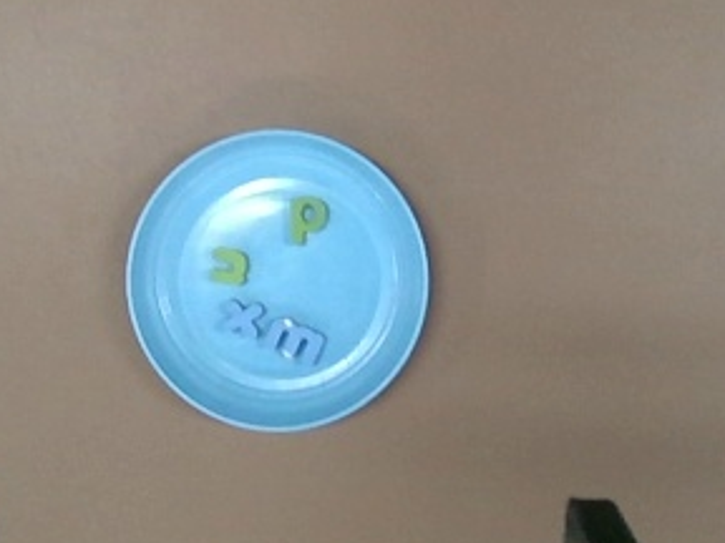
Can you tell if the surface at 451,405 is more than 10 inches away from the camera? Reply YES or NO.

YES

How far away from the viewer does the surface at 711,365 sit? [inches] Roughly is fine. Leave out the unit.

27

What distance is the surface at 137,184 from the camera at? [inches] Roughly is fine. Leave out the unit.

26

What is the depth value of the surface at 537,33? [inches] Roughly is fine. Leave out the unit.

26

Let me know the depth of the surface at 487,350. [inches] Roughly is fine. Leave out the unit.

27

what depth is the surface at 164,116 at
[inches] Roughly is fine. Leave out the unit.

26

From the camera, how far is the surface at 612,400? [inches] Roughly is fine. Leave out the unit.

27

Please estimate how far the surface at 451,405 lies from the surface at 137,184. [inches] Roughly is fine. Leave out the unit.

10

